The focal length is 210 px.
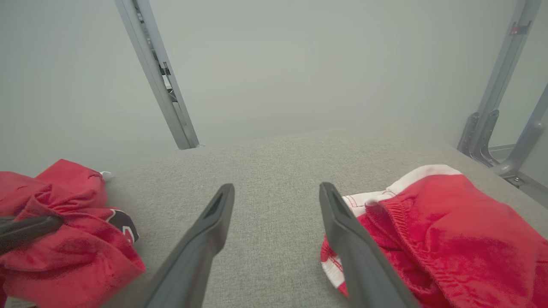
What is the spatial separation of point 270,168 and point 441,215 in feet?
0.679

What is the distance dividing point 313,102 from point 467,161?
449mm

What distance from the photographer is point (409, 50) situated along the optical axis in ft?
1.914

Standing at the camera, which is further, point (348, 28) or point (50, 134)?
point (50, 134)

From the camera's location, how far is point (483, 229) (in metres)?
0.137

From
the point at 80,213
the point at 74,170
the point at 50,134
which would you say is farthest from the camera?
the point at 50,134

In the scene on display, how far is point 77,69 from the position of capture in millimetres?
566

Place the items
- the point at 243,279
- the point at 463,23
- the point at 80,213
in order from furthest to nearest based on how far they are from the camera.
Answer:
the point at 463,23 > the point at 243,279 > the point at 80,213

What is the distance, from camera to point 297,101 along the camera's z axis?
2.156ft

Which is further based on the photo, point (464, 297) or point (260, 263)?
point (260, 263)

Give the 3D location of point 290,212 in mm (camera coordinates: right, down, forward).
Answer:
(19, 47, 233)

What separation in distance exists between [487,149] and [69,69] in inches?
54.12

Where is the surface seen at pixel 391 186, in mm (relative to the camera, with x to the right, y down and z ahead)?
(105, 14, 186)

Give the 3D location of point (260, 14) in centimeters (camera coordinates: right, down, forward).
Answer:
(-3.4, -39.7, 53.1)

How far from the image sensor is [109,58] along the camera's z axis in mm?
559

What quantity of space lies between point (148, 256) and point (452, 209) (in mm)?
276

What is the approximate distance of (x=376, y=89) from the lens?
0.644m

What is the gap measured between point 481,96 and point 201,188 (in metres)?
0.900

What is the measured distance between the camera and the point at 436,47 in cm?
57.8

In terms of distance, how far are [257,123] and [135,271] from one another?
597mm

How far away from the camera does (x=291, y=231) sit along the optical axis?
212 mm

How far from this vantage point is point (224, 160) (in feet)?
1.171

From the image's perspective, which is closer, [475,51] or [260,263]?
[260,263]
